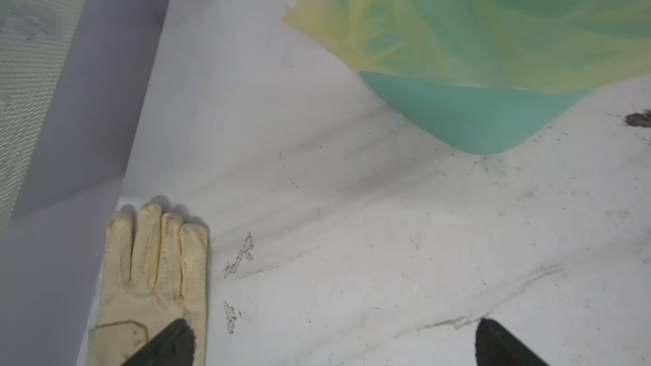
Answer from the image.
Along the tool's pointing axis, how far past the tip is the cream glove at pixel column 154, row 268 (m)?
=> 0.164 metres
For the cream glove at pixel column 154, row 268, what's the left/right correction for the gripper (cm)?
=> left by 18.6 centimetres
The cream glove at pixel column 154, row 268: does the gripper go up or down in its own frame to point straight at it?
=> down
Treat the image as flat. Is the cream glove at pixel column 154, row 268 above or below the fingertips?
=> above
